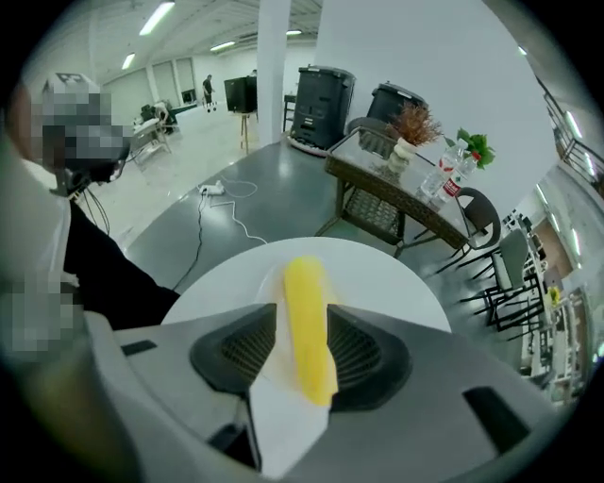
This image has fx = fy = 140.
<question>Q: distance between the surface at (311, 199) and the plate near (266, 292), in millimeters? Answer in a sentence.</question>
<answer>The Euclidean distance from the surface at (311, 199) to the plate near (266, 292) measures 1174 mm.</answer>
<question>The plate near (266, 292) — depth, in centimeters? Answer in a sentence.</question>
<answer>The plate near (266, 292) is at a depth of 16.8 cm.</answer>
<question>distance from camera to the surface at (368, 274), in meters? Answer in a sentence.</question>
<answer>Along the camera's viewing axis, the surface at (368, 274) is 0.213 m out.</answer>
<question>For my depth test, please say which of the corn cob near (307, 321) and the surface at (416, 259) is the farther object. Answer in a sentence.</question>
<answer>Given the corn cob near (307, 321) and the surface at (416, 259), the farther one from the lens is the surface at (416, 259).</answer>
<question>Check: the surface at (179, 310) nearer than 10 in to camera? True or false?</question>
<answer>True.</answer>
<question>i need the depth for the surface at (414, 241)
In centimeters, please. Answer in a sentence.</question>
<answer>In camera coordinates, the surface at (414, 241) has a depth of 113.5 cm.</answer>
